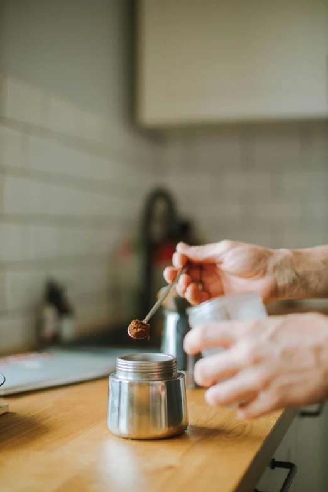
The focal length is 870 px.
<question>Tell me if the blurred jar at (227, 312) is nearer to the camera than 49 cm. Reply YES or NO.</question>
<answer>NO</answer>
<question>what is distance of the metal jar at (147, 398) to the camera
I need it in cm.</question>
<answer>Approximately 80.7 cm.</answer>
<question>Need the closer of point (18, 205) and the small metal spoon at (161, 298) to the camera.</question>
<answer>the small metal spoon at (161, 298)</answer>
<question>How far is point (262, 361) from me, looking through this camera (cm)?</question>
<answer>I'd say 68.5 cm.</answer>
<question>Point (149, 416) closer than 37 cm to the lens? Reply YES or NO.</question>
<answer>NO</answer>
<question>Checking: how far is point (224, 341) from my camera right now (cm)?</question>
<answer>The depth is 70.5 cm.</answer>
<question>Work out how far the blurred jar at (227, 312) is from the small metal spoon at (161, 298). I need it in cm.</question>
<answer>Close to 12.0 cm.</answer>
